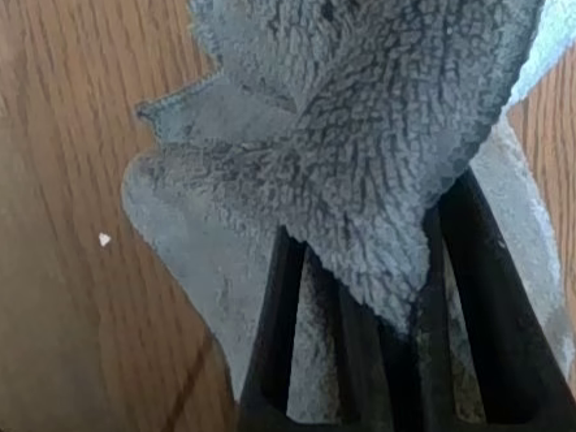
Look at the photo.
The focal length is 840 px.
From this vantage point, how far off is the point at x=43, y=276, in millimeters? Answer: 513 mm
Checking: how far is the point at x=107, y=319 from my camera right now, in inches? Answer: 20.6 in
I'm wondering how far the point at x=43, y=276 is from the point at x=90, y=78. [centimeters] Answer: 13.0 cm
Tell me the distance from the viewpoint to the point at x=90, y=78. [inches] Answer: 18.0 in
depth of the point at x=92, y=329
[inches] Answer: 20.7 in
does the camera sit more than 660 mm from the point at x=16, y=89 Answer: no
